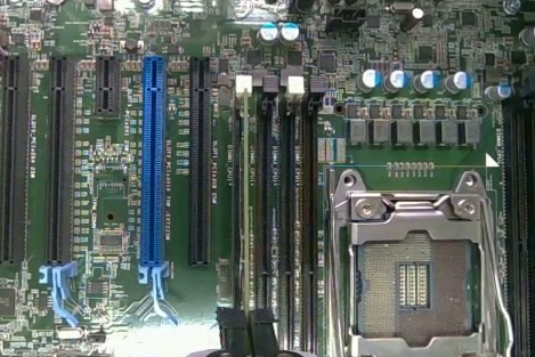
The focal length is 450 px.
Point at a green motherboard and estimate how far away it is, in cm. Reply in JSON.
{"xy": [119, 175], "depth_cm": 20.2}
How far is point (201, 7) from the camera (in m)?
0.207
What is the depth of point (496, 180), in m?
0.206
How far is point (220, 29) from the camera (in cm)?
20.7
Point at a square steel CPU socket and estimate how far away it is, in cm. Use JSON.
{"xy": [418, 270], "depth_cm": 20.1}
